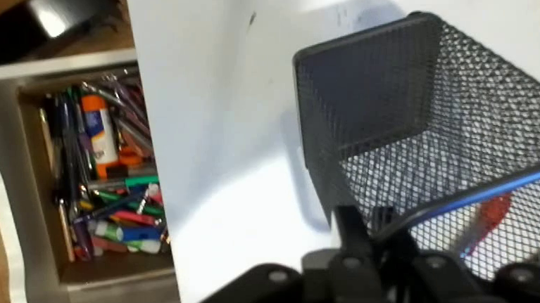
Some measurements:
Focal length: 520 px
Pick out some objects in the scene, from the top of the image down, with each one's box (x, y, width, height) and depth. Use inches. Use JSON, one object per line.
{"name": "orange glue stick", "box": [81, 95, 38, 84], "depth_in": 24.5}
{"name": "pen", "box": [57, 97, 23, 124], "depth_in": 24.4}
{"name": "pen", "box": [72, 221, 22, 39], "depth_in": 24.9}

